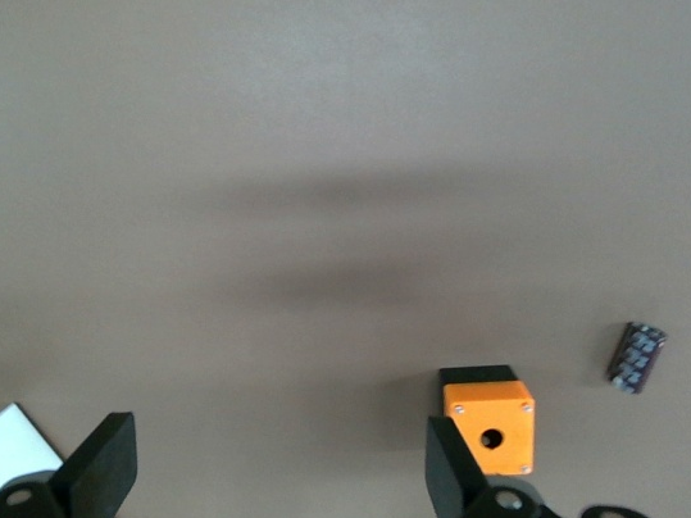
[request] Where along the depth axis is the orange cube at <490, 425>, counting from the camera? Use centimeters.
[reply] 44.1 centimeters.
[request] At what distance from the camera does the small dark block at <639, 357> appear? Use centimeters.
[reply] 45.7 centimeters.
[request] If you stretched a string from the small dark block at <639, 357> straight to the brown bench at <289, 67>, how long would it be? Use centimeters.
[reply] 41.5 centimeters.
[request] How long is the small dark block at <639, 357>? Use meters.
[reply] 0.068 meters.
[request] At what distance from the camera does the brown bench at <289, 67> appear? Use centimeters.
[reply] 43.1 centimeters.
